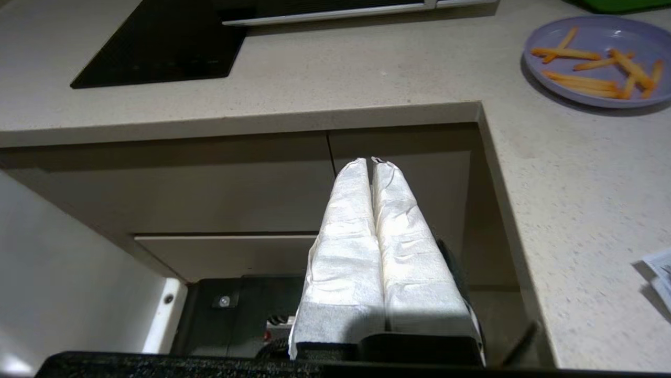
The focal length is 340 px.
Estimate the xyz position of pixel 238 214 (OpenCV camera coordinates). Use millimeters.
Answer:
(-213, 53, 745)

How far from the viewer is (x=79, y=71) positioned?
0.652m

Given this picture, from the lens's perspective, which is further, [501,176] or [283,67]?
[283,67]

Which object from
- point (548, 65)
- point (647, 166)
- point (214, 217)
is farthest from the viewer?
point (214, 217)

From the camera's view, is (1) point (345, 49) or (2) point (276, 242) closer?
(1) point (345, 49)

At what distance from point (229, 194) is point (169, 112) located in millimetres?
204

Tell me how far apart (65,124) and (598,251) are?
747mm

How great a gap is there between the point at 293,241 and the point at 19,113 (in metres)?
0.583

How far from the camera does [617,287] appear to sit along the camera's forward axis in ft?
0.964

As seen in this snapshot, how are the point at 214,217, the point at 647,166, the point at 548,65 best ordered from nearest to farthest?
the point at 647,166 < the point at 548,65 < the point at 214,217

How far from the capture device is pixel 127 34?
711 mm

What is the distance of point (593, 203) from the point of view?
343 mm

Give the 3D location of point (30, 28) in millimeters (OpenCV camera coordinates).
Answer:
(-732, -391, 814)

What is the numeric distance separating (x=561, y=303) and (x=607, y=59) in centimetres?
37.4

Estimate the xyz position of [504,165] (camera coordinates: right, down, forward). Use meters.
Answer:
(0.194, -0.029, 0.387)

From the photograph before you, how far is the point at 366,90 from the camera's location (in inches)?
19.52

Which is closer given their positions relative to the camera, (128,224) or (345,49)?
(345,49)

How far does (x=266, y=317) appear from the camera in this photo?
37.4cm

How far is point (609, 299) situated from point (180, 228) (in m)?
0.807

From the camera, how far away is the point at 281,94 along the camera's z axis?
1.692ft

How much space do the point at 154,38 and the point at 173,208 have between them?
1.149 feet

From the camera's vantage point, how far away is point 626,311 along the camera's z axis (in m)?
0.283

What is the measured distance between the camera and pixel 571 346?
0.276 m
